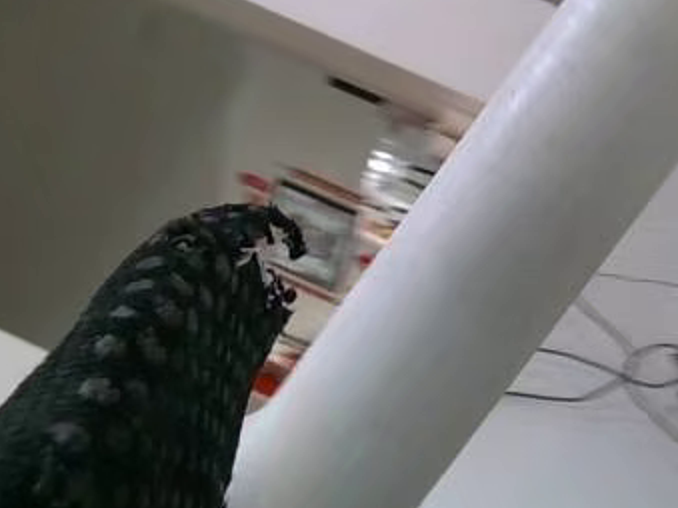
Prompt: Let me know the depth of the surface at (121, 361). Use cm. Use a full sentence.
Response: The camera is separated from the surface at (121, 361) by 6.9 centimetres.

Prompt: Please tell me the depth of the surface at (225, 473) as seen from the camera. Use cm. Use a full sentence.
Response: The camera is separated from the surface at (225, 473) by 8.4 centimetres.

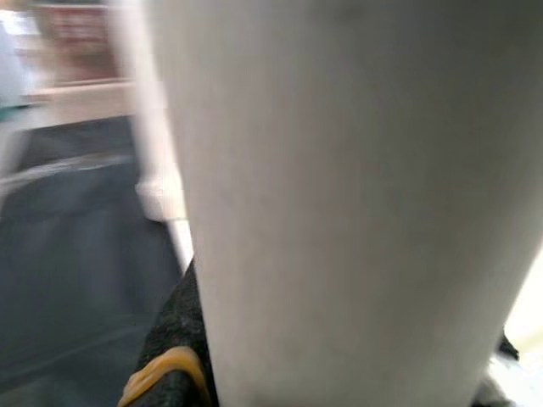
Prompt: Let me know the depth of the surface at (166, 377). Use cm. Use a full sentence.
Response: The camera is separated from the surface at (166, 377) by 6.0 centimetres.

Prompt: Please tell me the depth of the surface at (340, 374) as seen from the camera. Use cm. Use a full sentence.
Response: The camera is separated from the surface at (340, 374) by 6.0 centimetres.

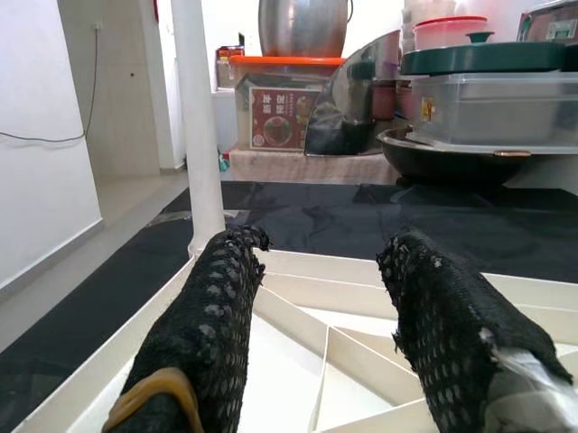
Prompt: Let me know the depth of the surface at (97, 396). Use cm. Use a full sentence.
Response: The camera is separated from the surface at (97, 396) by 24.3 centimetres.

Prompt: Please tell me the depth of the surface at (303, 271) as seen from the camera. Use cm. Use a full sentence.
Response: The camera is separated from the surface at (303, 271) by 39.7 centimetres.

